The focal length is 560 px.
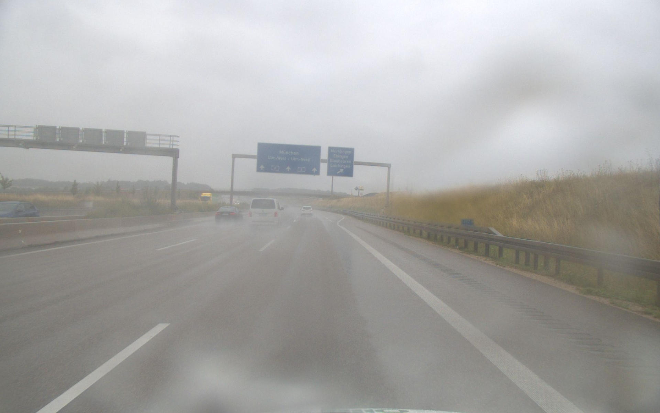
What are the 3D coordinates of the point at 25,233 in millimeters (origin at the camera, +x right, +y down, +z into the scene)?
(-10892, 1003, 19515)

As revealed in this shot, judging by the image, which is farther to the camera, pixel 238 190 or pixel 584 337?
pixel 238 190

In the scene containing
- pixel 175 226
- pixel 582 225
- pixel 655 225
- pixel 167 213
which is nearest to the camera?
pixel 655 225

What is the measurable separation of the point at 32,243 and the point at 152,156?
1001 inches

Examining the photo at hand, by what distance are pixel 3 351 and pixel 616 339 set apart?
6856 mm

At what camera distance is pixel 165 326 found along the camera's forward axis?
6.98 m

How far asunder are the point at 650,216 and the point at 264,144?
217ft

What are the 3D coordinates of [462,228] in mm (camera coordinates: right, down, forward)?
(5773, 1090, 25120)

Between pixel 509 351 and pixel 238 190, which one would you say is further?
pixel 238 190

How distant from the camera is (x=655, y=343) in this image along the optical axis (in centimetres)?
643

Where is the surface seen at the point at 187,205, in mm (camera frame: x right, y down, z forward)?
(-12912, 226, 48523)

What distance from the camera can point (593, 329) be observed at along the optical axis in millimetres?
7110

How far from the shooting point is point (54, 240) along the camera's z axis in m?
21.5

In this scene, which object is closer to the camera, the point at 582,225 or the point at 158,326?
the point at 158,326

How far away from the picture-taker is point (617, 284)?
37.0ft

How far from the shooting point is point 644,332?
700 cm

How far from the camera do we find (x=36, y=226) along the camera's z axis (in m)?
20.4

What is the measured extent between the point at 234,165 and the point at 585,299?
7233 cm

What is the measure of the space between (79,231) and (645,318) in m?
22.4

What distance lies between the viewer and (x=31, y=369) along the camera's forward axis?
519 centimetres

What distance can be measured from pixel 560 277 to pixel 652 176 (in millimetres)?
11364

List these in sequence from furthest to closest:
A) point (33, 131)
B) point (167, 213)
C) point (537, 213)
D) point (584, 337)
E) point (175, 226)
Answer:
point (175, 226) → point (33, 131) → point (167, 213) → point (537, 213) → point (584, 337)

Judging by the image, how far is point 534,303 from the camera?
9013mm
